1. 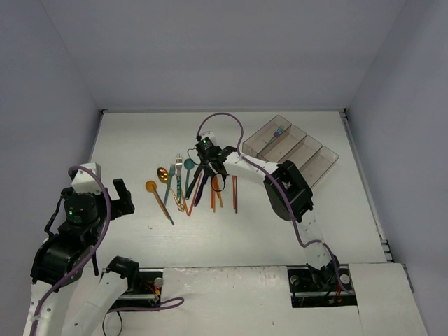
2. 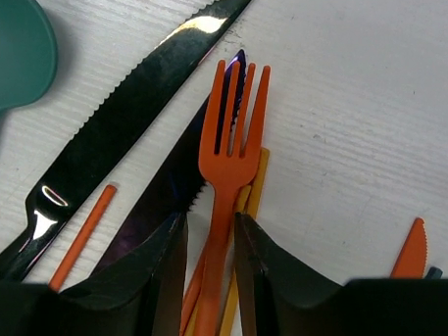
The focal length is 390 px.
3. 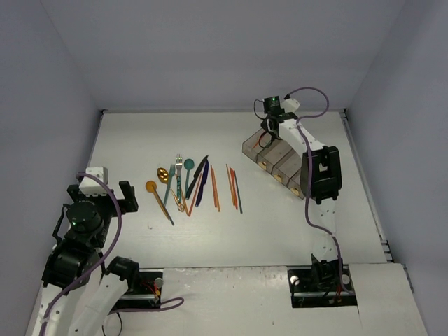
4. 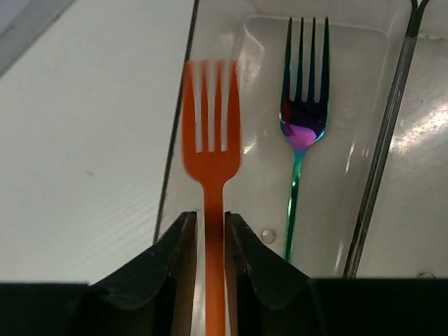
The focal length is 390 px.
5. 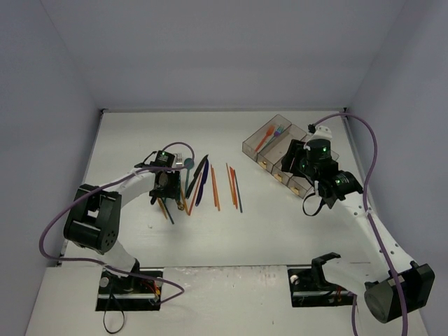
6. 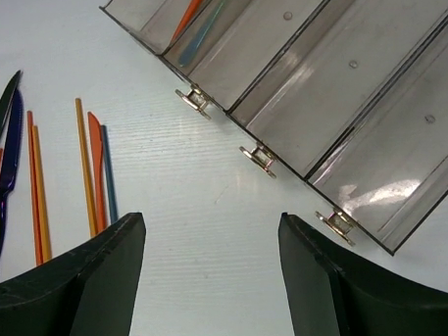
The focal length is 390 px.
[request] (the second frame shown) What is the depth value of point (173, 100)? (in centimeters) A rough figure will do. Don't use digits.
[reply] fifteen centimetres
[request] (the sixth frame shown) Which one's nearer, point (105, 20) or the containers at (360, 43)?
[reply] the containers at (360, 43)
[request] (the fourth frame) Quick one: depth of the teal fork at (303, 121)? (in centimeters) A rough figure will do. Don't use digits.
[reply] nineteen centimetres
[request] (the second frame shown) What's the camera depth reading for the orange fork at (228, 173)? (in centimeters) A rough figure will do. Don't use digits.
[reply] fifteen centimetres
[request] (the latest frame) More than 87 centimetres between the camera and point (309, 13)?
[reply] no
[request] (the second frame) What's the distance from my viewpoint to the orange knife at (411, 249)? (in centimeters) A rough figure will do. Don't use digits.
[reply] sixteen centimetres
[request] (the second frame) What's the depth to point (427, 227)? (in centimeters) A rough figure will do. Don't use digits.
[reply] sixteen centimetres
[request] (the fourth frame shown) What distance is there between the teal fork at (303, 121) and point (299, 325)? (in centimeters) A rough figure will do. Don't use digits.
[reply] sixteen centimetres
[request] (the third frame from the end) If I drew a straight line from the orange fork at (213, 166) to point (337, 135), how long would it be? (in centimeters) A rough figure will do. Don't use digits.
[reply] eight centimetres
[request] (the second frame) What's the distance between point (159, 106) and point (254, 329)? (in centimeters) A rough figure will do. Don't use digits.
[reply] nine centimetres
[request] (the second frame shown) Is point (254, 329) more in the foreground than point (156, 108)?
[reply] yes
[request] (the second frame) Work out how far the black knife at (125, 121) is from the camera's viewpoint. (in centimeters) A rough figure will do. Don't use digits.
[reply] fifteen centimetres
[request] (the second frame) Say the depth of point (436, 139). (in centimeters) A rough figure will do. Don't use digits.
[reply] sixteen centimetres
